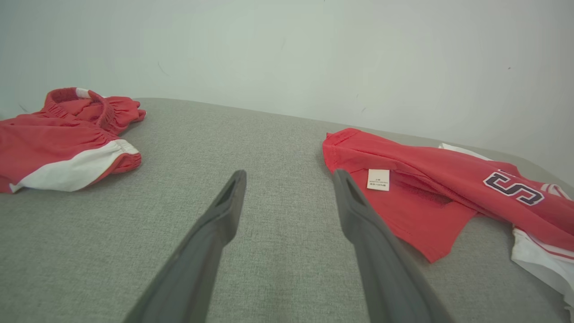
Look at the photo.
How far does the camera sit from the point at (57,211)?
189 mm.
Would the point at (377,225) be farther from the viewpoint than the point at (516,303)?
No.
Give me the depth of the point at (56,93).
270 mm.
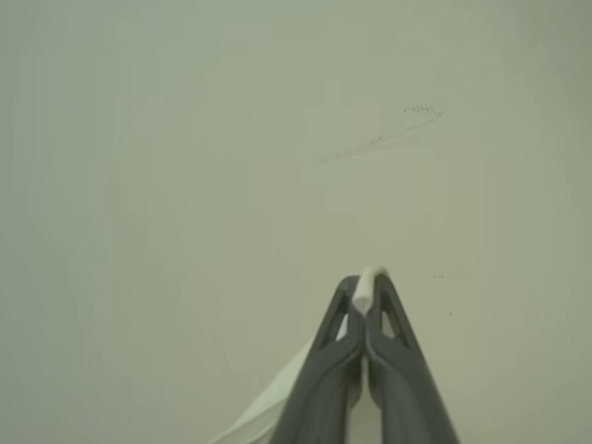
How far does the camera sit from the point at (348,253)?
279 mm.
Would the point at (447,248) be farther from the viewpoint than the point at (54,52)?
No.
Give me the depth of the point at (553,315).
232 mm.
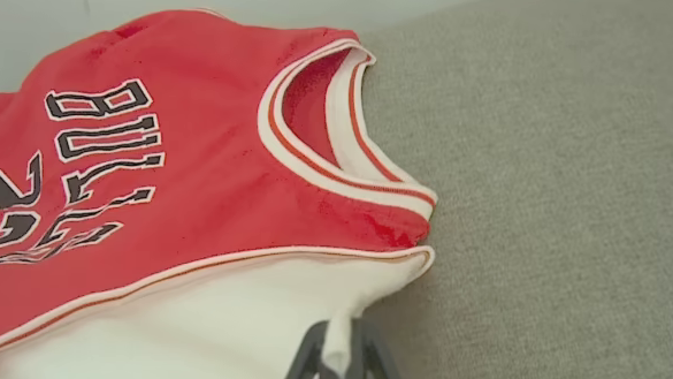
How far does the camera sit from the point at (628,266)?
231 mm.
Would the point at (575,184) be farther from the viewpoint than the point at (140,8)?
No.
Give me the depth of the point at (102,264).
262 mm.
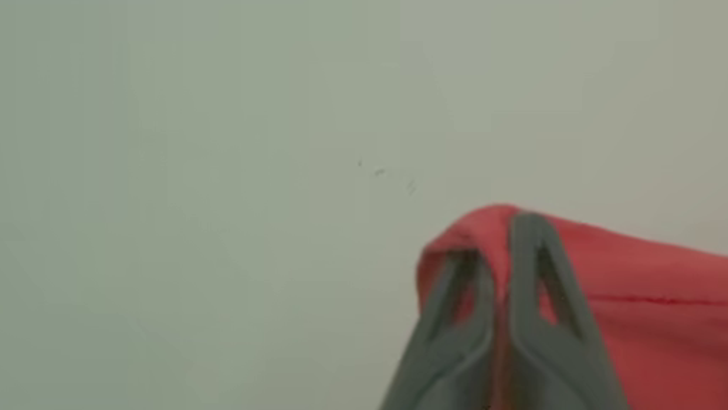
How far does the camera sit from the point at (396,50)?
302 mm.
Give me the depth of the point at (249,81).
295 mm.
